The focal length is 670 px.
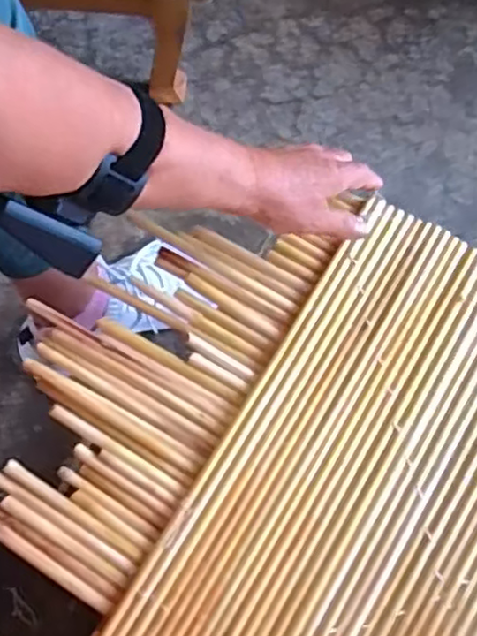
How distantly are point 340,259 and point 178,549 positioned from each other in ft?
0.805

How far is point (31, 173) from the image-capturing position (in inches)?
12.92

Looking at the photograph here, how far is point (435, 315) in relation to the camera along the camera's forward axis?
1.738 ft

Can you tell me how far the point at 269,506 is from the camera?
48.0 cm

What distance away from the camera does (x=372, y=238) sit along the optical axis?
0.537 metres

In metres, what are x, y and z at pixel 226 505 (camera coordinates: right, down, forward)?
(-0.012, 0.129, 0.476)

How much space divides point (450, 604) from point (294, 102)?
0.605m

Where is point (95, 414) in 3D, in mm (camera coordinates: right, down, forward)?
(-109, 72, 496)

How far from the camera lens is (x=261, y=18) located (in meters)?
0.907

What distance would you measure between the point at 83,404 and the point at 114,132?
229 mm

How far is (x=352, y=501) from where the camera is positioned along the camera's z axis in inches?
19.13

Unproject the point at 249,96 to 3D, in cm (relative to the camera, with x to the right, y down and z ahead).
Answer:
(1.0, -28.6, 85.6)

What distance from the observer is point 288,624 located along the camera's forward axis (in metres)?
0.455

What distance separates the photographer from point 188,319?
522 mm

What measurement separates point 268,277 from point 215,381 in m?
0.092

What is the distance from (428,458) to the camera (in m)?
0.500
